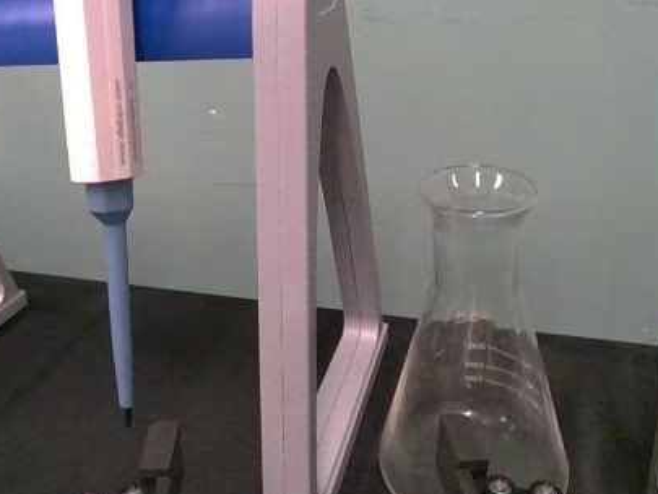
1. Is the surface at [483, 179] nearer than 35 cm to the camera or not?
yes
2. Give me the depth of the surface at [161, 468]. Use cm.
15.6 cm
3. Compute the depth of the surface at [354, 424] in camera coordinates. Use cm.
33.7 cm
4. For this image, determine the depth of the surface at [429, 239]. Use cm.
66.7 cm
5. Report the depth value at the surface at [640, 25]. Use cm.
52.1 cm
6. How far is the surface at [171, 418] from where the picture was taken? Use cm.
36.0 cm
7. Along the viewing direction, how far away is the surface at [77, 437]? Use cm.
35.0 cm
